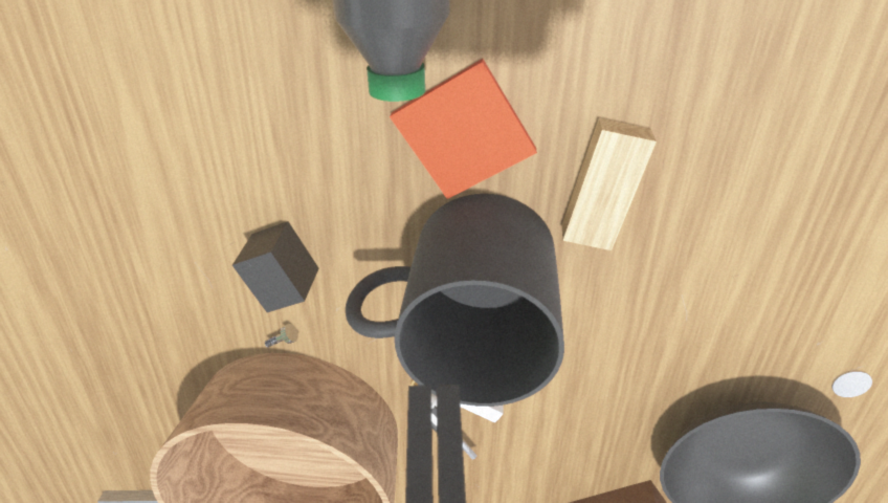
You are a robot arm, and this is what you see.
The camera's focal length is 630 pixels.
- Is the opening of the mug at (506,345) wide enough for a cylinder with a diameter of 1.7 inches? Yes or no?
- Yes.
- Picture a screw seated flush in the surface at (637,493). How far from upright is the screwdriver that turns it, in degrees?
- 90 deg.
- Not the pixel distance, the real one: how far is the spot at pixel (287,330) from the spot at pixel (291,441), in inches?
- 5.3 inches.
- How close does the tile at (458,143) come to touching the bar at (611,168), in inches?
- 1.2 inches.
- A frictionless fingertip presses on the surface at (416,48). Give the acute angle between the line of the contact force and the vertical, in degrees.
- 50 deg.
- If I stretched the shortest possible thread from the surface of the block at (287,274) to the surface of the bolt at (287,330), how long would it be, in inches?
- 1.5 inches.
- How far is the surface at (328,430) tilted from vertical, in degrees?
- 6 deg.
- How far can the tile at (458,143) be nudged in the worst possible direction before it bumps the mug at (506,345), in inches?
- 0.2 inches.
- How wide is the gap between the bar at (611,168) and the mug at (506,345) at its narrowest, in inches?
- 0.3 inches.
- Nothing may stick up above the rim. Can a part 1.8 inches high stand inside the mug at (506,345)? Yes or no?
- Yes.
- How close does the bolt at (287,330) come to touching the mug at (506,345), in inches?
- 3.6 inches.
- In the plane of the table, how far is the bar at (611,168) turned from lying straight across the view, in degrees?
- 80 deg.
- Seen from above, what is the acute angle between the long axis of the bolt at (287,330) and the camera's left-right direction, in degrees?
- 32 deg.
